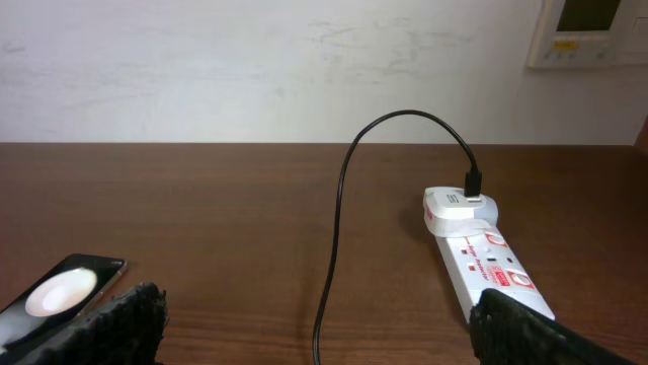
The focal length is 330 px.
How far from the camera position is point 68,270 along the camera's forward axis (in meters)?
0.335

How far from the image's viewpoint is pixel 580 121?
59.0 centimetres

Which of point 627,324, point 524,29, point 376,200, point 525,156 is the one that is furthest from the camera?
point 525,156

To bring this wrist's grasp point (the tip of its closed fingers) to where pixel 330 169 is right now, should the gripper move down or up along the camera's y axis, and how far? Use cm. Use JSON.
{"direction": "up", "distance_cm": 5.4}

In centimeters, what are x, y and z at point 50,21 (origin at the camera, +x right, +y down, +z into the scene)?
(-44.7, -26.4, 53.7)

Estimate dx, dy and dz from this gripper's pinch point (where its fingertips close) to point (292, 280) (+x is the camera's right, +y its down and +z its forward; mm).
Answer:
(-29, 64, 234)

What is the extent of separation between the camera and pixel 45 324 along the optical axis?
277 mm

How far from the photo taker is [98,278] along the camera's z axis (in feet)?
1.063

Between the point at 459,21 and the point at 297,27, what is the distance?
25.9 cm

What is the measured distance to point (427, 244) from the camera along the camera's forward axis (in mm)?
374

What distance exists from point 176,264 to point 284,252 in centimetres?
11.4

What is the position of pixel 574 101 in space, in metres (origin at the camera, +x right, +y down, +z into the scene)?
(0.447, -0.141, 0.574)

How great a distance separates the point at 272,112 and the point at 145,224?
29.4cm

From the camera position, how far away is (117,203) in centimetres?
45.5

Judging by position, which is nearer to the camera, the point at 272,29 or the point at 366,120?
the point at 272,29

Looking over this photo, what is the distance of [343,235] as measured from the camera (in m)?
0.390

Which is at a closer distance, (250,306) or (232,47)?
(250,306)

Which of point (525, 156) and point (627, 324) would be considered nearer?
point (627, 324)

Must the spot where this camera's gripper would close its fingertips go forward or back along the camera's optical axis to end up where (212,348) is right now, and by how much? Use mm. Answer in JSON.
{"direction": "forward", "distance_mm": 170}

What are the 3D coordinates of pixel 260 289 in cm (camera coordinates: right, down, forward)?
(-5.9, 10.4, 31.9)

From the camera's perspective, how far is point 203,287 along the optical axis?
32.2cm

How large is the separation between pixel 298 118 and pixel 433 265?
36.7 cm

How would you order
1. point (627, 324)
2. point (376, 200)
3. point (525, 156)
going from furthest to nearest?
point (525, 156) → point (376, 200) → point (627, 324)

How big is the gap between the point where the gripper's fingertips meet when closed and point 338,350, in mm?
197

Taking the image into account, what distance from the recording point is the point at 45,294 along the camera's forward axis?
306mm

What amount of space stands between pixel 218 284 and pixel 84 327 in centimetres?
27.4

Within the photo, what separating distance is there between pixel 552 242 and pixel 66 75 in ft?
2.594
